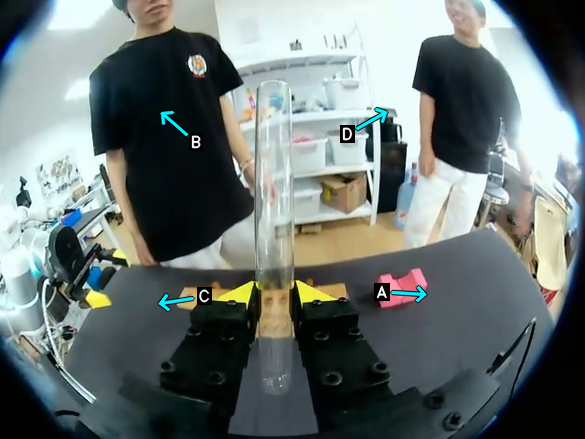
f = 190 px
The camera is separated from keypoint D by 1439 millimetres.
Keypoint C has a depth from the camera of 325 millimetres.
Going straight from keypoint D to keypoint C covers 2018 millimetres.
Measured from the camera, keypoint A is 256 millimetres away.
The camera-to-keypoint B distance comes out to 316 millimetres.
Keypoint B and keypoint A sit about 633 millimetres from each other.
